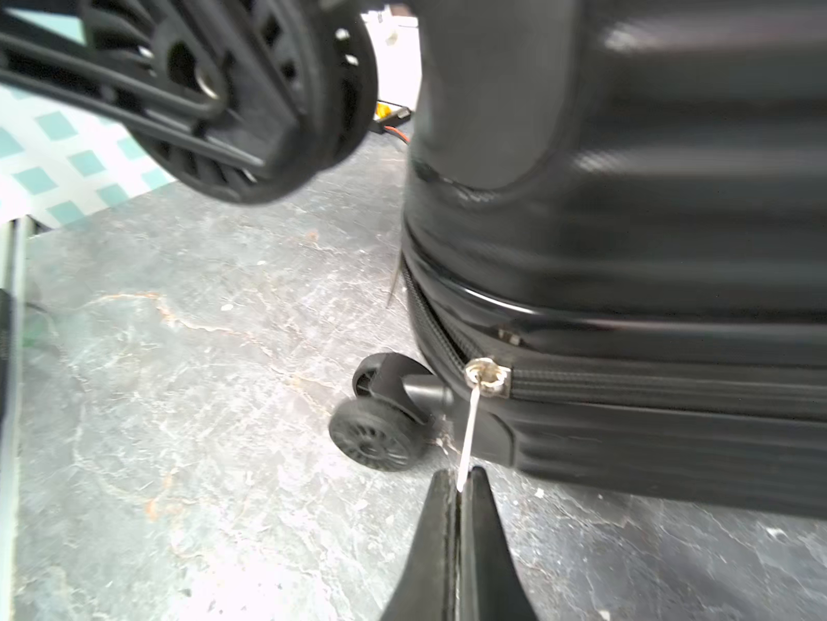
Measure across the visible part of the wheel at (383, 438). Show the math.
Physical size ≈ 5.2 cm
Endpoints: (334, 413), (419, 456)
Apparent size = √((419 - 334)² + (456 - 413)²) = 95 px
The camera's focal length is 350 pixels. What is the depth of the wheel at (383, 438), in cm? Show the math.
Distance from the camera = focal length · physical size / apparent size = 350 · 5.2 / 95 = 19.2 cm
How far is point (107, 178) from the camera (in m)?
0.507
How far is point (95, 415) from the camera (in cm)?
26.3
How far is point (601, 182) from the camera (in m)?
0.068
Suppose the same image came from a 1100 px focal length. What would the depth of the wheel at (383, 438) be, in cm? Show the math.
Distance from the camera = focal length · physical size / apparent size = 1100 · 5.2 / 95 = 60.2 cm
